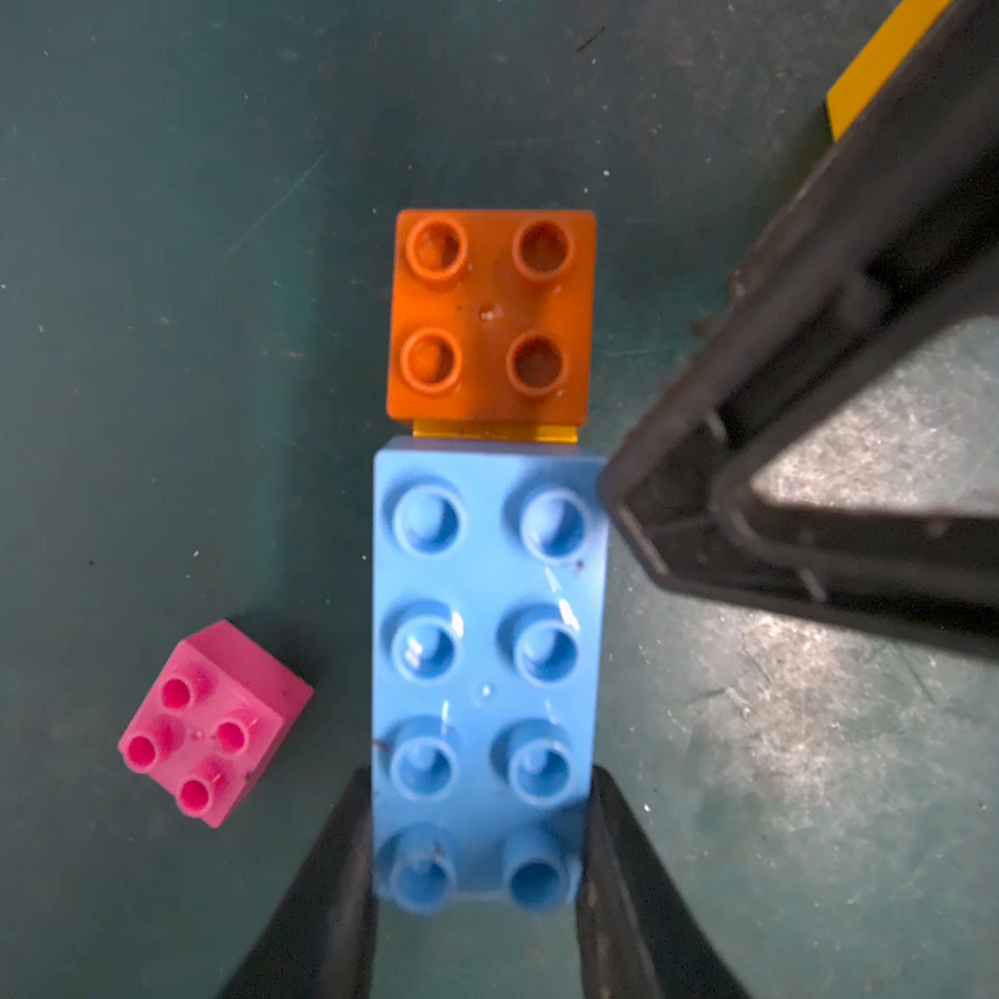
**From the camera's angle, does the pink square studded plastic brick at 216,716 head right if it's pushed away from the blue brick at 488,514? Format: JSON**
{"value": "no"}

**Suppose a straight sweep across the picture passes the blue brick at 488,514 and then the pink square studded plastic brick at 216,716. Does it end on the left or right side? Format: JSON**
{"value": "left"}

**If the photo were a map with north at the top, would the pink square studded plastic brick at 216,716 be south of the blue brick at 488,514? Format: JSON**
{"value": "yes"}

